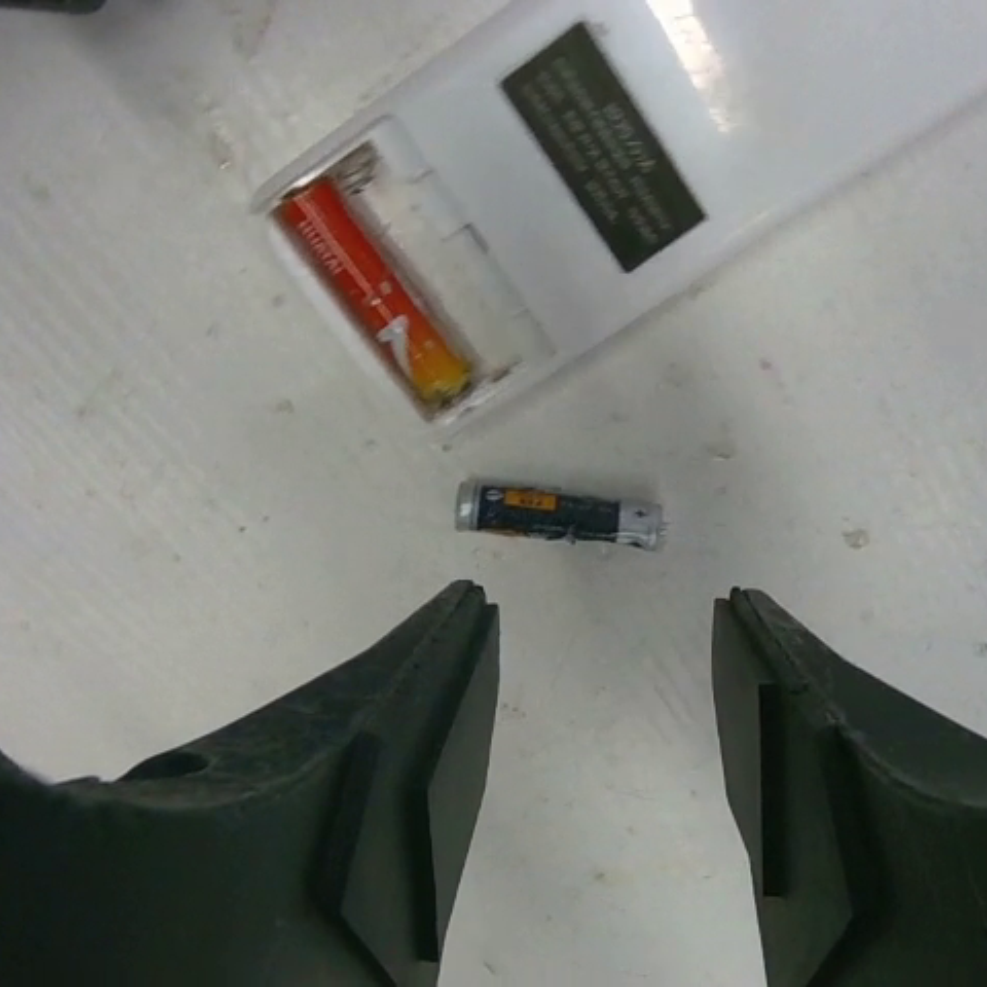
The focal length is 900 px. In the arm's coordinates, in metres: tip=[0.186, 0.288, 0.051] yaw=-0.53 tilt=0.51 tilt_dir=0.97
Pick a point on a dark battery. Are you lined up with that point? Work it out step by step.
Dark battery: at (558, 513)
Where the gripper would land: (598, 522)
Error right in the image: about -0.008 m
Error up in the image: about 0.002 m
Image right, in the arm's axes = (cos(yaw), sin(yaw)) = (cos(-0.53), sin(-0.53)) = (0.863, -0.506)
Image up, in the arm's axes = (-sin(yaw), cos(yaw)) = (0.506, 0.863)
Move = error right * image right + error up * image up = -0.008 * (0.863, -0.506) + 0.002 * (0.506, 0.863) = (-0.006, 0.006) m
New position = tip + move = (0.186, 0.288) + (-0.006, 0.006) = (0.180, 0.294) m
Length of the move = sqrt((-0.006)^2 + 0.006^2) = 0.008 m
Lined up (within 0.02 m)? 0.008 < 0.02, so yes
